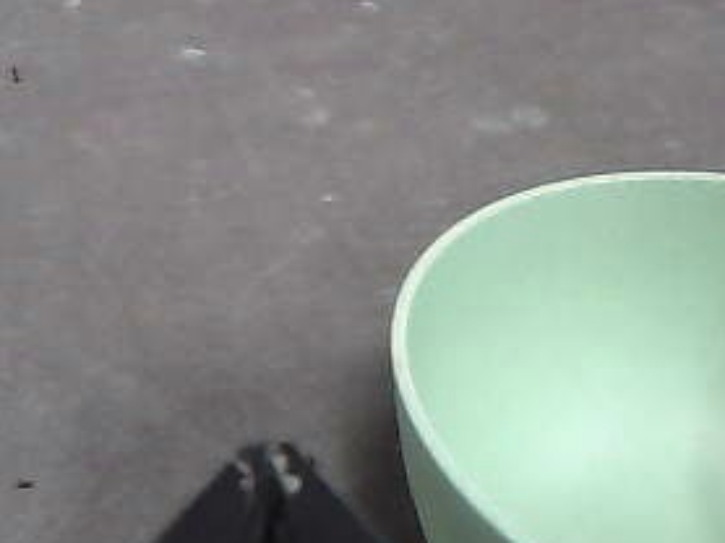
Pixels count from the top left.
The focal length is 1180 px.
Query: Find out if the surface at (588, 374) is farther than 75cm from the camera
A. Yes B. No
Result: B. No
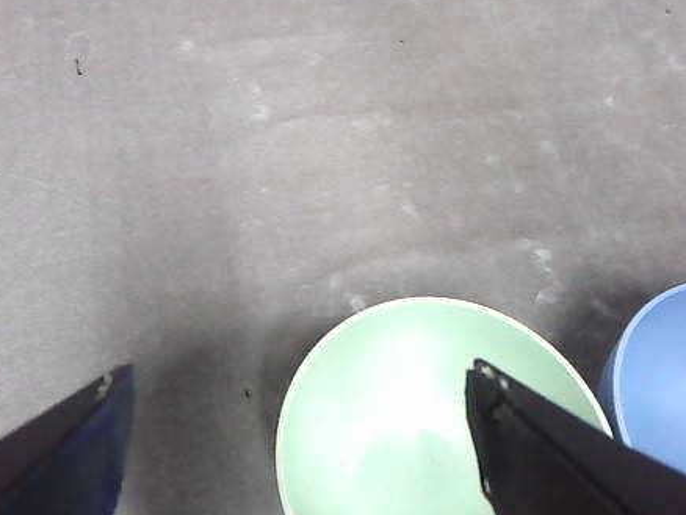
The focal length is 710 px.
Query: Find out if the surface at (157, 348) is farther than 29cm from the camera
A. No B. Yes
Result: B. Yes
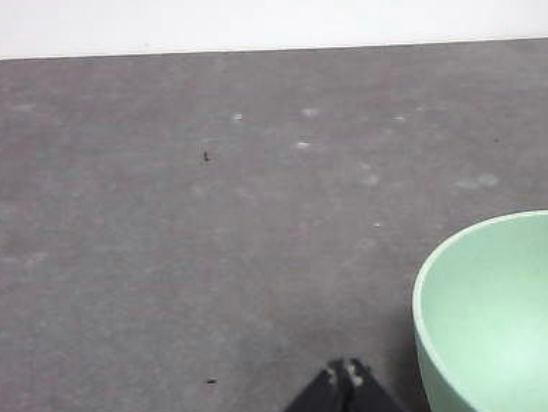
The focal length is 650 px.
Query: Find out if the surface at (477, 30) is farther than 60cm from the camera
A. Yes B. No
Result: A. Yes
